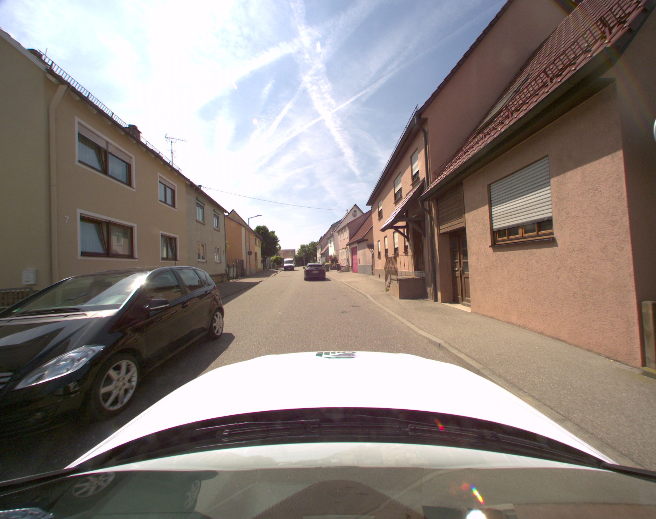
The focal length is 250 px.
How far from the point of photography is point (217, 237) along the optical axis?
20569 mm

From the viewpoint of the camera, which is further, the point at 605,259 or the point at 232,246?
the point at 232,246

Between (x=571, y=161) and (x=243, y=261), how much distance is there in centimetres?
3077

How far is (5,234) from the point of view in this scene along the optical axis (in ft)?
20.8

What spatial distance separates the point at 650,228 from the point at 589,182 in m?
0.82

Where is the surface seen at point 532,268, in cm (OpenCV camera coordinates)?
(347, 18, 426)

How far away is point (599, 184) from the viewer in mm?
3138

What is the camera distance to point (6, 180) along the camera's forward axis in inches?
252

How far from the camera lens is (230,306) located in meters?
6.01

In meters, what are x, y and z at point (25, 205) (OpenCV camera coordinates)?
(-8.02, -1.35, 6.41)

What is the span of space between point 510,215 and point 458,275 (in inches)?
119

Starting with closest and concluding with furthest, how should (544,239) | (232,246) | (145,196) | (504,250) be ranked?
(544,239) < (504,250) < (145,196) < (232,246)

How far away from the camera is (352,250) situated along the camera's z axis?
30058mm

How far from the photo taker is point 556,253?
3.80m

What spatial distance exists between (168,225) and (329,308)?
1020 centimetres

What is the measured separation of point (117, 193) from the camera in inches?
357

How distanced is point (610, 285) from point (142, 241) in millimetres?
13740

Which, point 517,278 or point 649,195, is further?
point 517,278

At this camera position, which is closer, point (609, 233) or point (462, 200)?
point (609, 233)

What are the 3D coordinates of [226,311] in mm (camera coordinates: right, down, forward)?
(-2464, 1217, 5702)

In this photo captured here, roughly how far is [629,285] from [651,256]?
1.49 ft

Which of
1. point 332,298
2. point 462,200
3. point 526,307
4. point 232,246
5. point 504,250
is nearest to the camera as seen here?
point 526,307

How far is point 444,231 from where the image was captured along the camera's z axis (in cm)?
768
